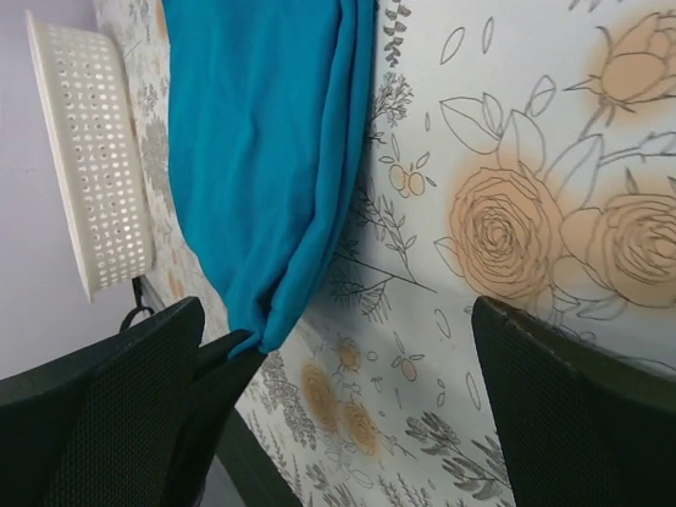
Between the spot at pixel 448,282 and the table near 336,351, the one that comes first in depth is the spot at pixel 448,282.
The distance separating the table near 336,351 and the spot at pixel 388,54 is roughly 14.5 centimetres.
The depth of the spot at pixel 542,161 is 12.3 centimetres.
